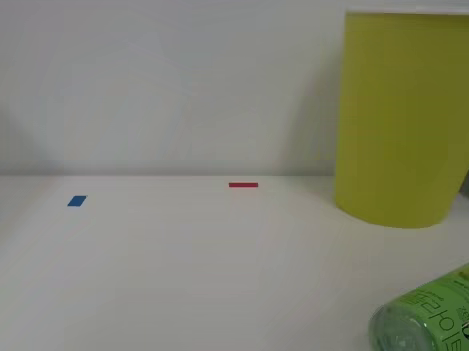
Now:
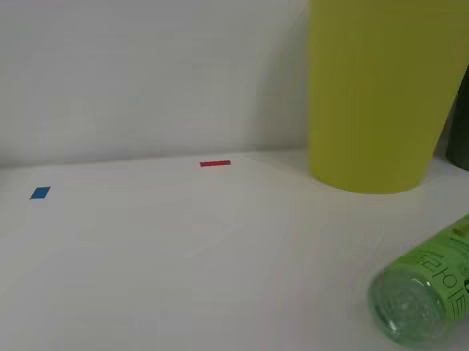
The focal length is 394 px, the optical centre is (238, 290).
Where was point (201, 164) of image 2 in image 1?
[230, 185]
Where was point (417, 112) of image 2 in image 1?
[441, 153]
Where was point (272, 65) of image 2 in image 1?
[306, 96]
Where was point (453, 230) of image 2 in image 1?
[460, 273]
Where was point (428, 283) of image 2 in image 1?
[425, 324]
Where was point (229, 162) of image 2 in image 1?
[257, 185]
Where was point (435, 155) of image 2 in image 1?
[462, 193]
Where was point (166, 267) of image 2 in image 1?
[182, 282]
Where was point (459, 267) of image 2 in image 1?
[458, 311]
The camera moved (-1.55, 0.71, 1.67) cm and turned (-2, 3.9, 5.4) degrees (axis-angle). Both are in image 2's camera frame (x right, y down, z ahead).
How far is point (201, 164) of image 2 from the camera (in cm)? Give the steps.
Match in image 1: (230, 185)
Lens distortion: small
Corrected for the turn = (230, 185) rotated by (2, -3.9, -5.4) degrees = (192, 172)
Shift in x = 192 − 201 = -9 px, too small to triangulate
Depth ≈ 58.7 cm
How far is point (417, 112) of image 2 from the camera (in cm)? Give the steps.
Match in image 1: (441, 153)
Lens distortion: small
Corrected for the turn = (441, 153) rotated by (2, -3.9, -5.4) degrees = (397, 125)
Shift in x = 397 − 417 = -20 px
Pixels from centre = 397 − 238 = 159 px
Depth = (focal length × move right − pixels from centre × move ahead) ÷ shift = (394 × (-1.55) − 159 × 1.67) ÷ (-20) = (-610.7 − 265.53) ÷ (-20) = -876.23 ÷ (-20) = 43.8 cm
